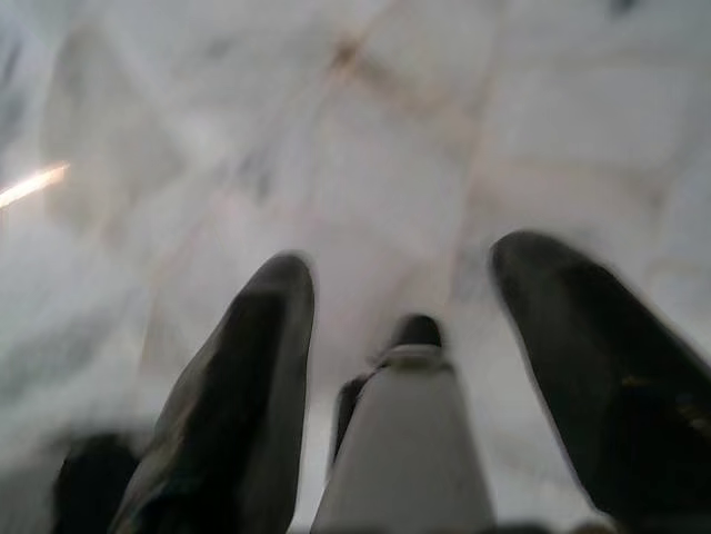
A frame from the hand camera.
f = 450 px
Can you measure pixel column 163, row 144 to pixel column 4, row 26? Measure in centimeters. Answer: 42.9 cm
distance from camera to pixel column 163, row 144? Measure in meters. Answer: 0.774 m
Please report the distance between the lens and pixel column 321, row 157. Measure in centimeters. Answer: 68.2 cm
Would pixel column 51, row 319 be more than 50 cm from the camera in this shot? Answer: yes
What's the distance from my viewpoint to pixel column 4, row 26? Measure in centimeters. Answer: 85.9 cm
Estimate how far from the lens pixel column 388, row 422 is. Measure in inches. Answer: 3.5 in
